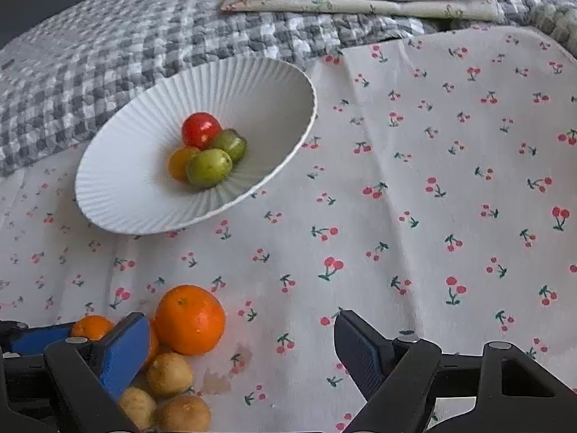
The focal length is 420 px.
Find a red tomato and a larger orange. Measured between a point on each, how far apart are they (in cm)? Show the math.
Red tomato: pixel (200, 128), depth ≈ 34.0 cm
Larger orange: pixel (190, 318), depth ≈ 23.1 cm
Offset across the image ≈ 13.1 cm
Depth offset = 34.0 - 23.1 = 10.9 cm
Distance = √(offset across the image² + depth offset²) = √(13.1² + 10.9²) = 17.0 cm
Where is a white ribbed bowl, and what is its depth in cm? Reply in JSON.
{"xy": [125, 189], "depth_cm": 34.4}
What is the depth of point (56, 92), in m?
0.465
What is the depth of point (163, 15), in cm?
49.4
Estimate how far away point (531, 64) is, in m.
0.272
